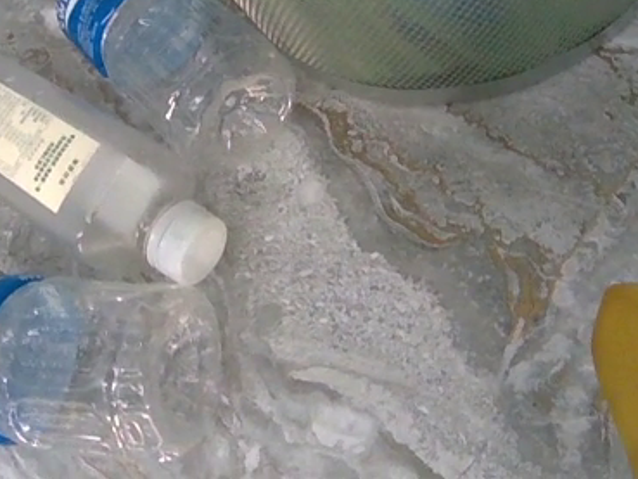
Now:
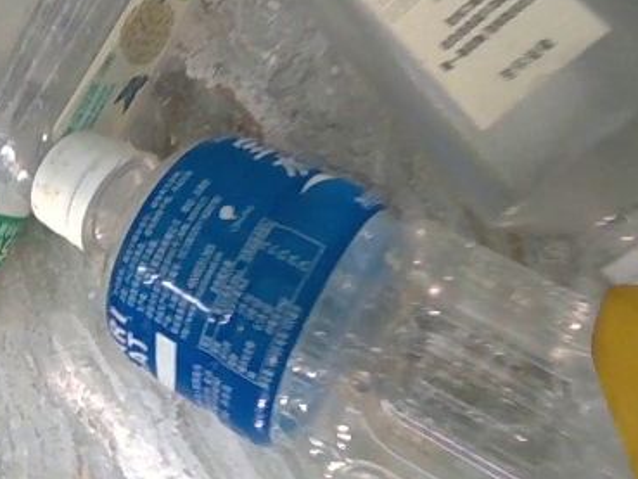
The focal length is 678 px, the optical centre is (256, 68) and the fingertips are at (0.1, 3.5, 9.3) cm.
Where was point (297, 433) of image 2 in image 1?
out of view
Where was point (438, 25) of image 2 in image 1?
[31, 170]
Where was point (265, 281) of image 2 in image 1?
out of view
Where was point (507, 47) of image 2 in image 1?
[60, 169]
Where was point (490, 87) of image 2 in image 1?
[56, 191]
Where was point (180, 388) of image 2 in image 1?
out of view
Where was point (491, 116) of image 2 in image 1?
[58, 204]
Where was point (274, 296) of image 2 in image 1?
out of view
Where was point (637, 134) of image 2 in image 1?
[119, 187]
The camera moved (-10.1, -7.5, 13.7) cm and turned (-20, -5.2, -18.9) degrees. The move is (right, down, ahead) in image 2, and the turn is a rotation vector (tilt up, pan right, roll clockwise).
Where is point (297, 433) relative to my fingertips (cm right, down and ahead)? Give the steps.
In image 1: out of view, so can't triangulate
Estimated depth ≈ 13.8 cm
Right of the camera = (x - centre x) · depth / focal length = (297 - 256) · 13.8 / 678 = 0.8 cm
Down from the camera = (y - centre y) · depth / focal length = (433 - 68) · 13.8 / 678 = 7.4 cm
Offset = (right, down, depth) - fingertips = (0.8, 7.4, 13.8) - (0.1, 3.5, 9.3) = (0.7, 3.9, 4.5) cm
Would closing now pinch that exact spot? no
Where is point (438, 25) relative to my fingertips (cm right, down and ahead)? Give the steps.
In image 1: (31, 170)
Lens distortion: small
With the camera's turn undone = (31, 170) rotated by (20, 5.2, 18.9) degrees = (110, -134)
Disparity in x = 110 - 438 = -328 px
Pixels from centre = 110 - 256 = -146 px
Depth = (focal length · move right - pixels from centre · move ahead) / disparity = (678 · (-10.1) - (-146) · 13.7) / (-328) = (-6847.8 - (-2000.2)) / (-328) = -4847.6 / (-328) = 14.8 cm
Right of the camera = (x - centre x) · depth / focal length = (438 - 256) · 14.8 / 678 = 4.0 cm
Down from the camera = (y - centre y) · depth / focal length = (25 - 68) · 14.8 / 678 = -0.9 cm
Offset = (right, down, depth) - fingertips = (4.0, -0.9, 14.8) - (0.1, 3.5, 9.3) = (3.9, -4.4, 5.5) cm
Would closing now pinch that exact spot? no
